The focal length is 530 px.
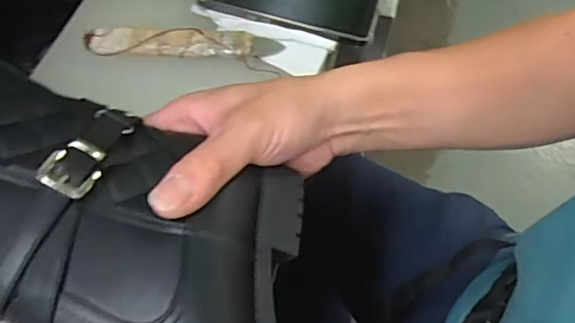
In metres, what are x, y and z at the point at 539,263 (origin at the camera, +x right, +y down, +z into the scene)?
(0.137, 0.055, 0.289)

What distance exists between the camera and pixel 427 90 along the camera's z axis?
34.4 centimetres

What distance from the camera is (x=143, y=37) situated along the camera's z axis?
1.493 ft

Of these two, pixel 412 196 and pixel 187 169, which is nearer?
pixel 187 169

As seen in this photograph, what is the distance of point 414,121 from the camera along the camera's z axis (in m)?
0.350

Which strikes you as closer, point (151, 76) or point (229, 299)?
point (229, 299)

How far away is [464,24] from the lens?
76.92 inches

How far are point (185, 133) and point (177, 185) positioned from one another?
67 mm

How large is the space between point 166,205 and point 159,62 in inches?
8.97

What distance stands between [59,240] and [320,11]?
411 mm

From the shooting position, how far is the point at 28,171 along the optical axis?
25.7cm

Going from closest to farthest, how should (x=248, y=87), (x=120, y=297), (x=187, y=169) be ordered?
(x=120, y=297) < (x=187, y=169) < (x=248, y=87)

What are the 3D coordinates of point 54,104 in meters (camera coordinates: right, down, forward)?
(-0.127, -0.031, 0.290)

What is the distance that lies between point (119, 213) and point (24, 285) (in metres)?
0.052

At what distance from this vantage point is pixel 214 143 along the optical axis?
0.281 metres

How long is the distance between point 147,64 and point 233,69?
0.073 meters

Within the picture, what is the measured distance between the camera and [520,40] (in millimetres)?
362

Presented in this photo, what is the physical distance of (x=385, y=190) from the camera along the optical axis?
0.628 metres

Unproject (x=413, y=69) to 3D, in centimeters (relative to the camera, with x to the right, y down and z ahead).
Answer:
(8.1, -6.0, 34.4)

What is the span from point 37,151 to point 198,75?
0.667ft

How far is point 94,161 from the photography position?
0.263 meters

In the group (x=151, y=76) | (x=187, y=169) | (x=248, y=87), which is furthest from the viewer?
(x=151, y=76)
